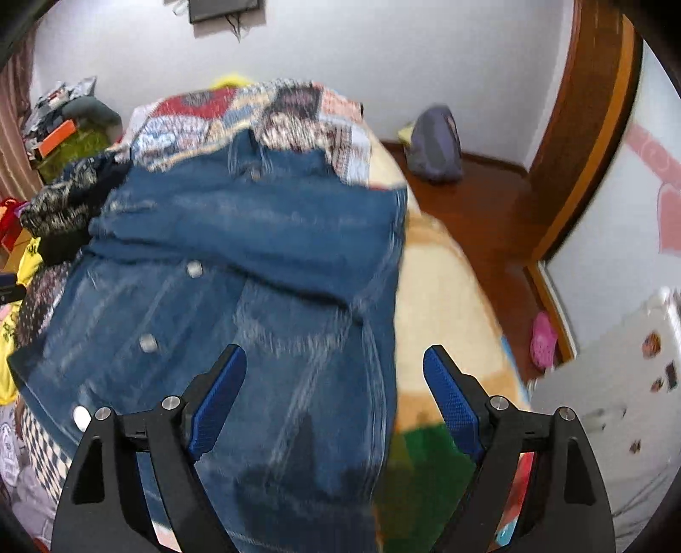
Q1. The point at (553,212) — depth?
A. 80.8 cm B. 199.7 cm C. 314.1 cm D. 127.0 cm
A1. D

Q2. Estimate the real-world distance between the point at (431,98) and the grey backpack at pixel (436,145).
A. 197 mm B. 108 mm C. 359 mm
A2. C

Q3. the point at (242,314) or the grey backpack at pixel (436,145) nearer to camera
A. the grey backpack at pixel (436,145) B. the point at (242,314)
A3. B

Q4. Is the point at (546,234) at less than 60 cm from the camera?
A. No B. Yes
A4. A

